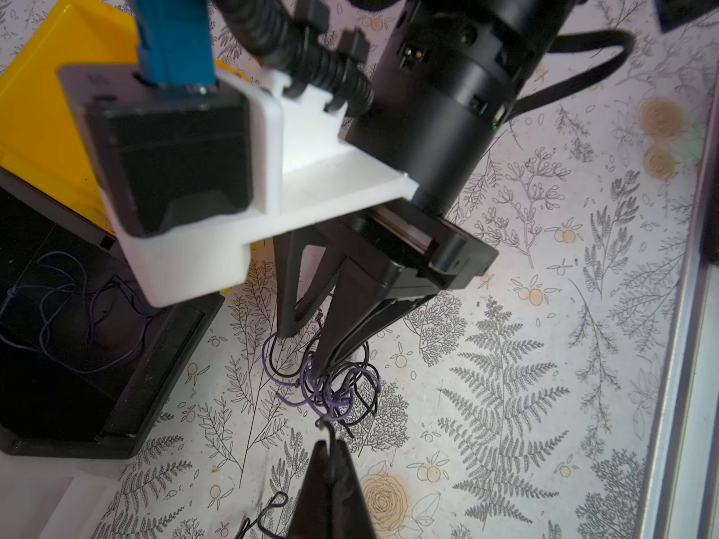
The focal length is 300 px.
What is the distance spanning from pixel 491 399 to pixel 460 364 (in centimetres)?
3.3

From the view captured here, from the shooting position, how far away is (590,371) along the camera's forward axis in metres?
0.248

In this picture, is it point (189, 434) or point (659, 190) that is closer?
point (189, 434)

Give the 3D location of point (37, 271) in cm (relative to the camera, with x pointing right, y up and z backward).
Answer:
(-26.7, -0.1, -22.8)

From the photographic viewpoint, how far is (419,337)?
0.798ft

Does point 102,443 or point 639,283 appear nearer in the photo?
point 102,443

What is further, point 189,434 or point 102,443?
point 189,434

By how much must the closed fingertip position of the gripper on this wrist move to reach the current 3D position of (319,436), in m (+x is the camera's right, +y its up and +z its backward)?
(-0.023, -0.066, -0.131)

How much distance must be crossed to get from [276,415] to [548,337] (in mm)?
222

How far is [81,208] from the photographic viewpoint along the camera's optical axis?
17.5 cm

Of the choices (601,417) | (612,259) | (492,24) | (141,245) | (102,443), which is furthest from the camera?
(612,259)

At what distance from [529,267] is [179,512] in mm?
324

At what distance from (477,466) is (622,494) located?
106mm

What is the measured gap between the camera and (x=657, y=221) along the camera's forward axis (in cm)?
27.3

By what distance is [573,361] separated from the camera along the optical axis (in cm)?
24.8

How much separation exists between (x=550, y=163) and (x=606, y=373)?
0.543ft

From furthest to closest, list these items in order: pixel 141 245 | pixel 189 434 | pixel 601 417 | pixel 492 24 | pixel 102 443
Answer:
1. pixel 601 417
2. pixel 189 434
3. pixel 102 443
4. pixel 492 24
5. pixel 141 245

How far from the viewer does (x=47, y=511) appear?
201 mm

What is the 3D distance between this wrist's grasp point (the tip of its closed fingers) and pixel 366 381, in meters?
0.145

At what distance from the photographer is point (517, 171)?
27.3 centimetres

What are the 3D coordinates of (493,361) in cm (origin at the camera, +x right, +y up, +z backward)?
(10.4, -6.8, -24.4)

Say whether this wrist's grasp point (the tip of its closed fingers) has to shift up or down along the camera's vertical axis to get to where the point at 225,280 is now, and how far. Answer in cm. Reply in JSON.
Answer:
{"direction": "up", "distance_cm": 5.0}

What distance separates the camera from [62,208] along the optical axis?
17.0cm

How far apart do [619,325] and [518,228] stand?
0.342 feet

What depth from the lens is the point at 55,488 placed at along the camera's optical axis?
205mm

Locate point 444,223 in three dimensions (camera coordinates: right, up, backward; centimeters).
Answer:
(3.1, 1.5, -11.5)

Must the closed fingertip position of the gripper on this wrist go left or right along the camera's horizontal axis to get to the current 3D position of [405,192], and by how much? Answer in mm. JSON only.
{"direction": "right", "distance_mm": 24}
